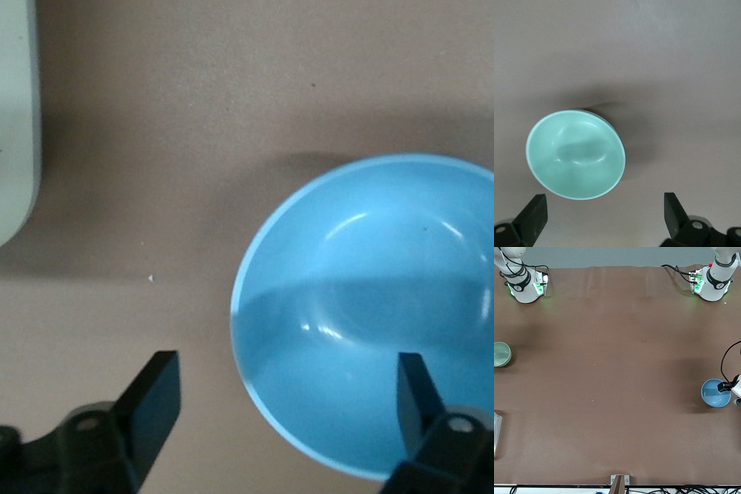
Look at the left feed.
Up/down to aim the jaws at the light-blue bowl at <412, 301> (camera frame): Up.
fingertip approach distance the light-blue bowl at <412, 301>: 62 mm.
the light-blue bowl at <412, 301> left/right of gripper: Right.
